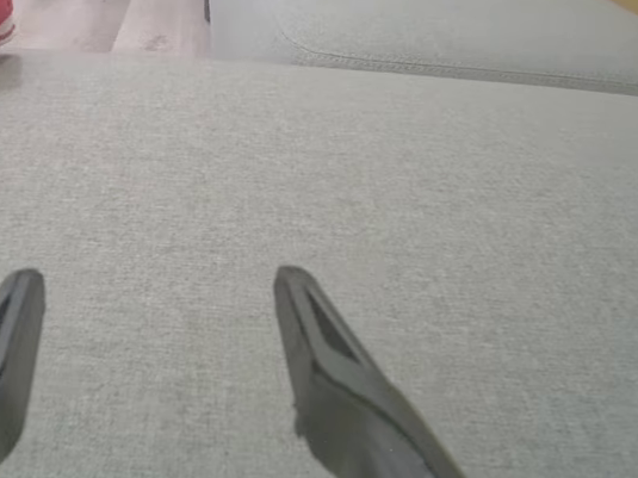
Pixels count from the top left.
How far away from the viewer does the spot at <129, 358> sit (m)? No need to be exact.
0.18m
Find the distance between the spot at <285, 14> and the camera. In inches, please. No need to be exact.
28in
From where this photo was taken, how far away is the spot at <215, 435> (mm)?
172mm
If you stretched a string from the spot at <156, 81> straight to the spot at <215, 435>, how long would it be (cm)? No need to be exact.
26cm
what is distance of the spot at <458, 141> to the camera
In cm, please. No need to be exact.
35cm
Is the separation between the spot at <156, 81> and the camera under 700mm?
yep
